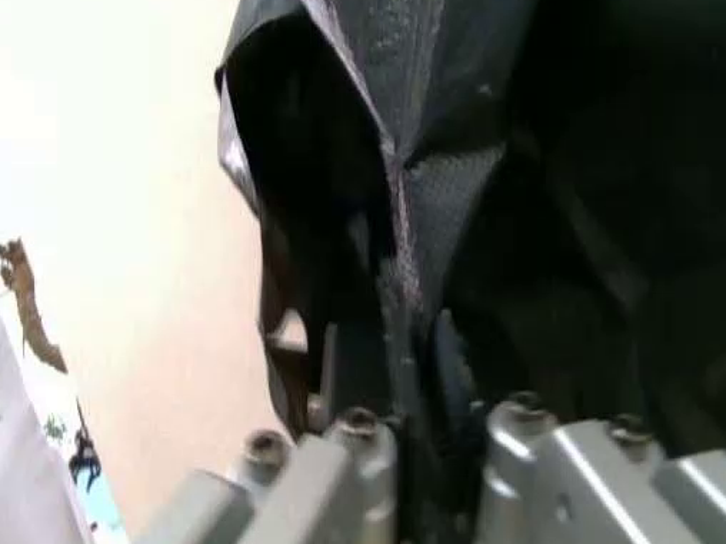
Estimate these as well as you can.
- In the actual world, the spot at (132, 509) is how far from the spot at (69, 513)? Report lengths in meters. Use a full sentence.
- The actual distance between the spot at (132, 509) and the spot at (69, 513) is close to 0.747 meters.
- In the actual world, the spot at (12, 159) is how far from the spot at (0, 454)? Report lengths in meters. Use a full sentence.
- The actual distance between the spot at (12, 159) and the spot at (0, 454) is close to 0.764 meters.
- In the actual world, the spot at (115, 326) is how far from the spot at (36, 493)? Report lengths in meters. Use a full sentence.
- The actual distance between the spot at (115, 326) and the spot at (36, 493) is close to 0.843 meters.
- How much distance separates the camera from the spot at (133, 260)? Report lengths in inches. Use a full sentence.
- The camera is separated from the spot at (133, 260) by 17.3 inches.
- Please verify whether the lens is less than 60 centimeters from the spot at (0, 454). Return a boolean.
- False
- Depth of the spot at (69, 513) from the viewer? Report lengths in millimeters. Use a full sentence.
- The estimated depth of the spot at (69, 513) from the camera is 1085 millimeters.
